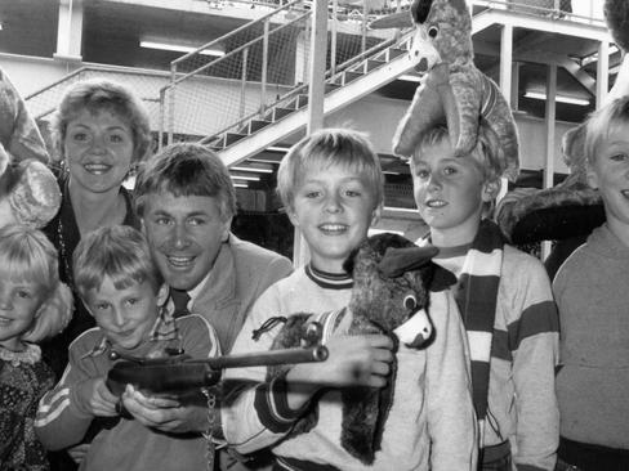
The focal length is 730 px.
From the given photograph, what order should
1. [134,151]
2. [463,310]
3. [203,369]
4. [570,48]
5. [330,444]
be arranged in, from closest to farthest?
[203,369], [330,444], [463,310], [134,151], [570,48]

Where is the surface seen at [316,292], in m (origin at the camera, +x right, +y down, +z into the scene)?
(0.00, 0.14, 1.78)

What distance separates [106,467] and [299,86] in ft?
28.4

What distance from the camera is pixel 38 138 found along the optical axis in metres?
2.18

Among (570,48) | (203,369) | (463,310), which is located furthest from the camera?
(570,48)

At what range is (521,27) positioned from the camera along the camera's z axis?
33.5 feet

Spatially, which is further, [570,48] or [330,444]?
[570,48]

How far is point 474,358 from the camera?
194 centimetres

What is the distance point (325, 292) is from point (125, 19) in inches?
505

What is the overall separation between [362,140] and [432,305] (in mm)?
486

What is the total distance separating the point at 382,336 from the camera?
1475 mm

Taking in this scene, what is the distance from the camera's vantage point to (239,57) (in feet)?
37.3

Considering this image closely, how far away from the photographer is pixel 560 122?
44.6 ft

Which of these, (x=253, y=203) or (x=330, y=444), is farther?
(x=253, y=203)

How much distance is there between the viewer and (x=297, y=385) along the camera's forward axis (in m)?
1.54

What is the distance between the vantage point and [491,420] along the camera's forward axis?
1.98 m

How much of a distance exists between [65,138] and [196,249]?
26.3 inches

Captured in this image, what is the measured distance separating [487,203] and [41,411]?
1.44 metres

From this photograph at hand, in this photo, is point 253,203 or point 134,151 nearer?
point 134,151

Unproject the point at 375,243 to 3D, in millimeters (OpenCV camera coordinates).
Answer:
(131, 18, 1560)

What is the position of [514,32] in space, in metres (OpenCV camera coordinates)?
(2.92, -2.96, 10.65)

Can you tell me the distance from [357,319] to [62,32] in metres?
12.4

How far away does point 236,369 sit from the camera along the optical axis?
180 centimetres
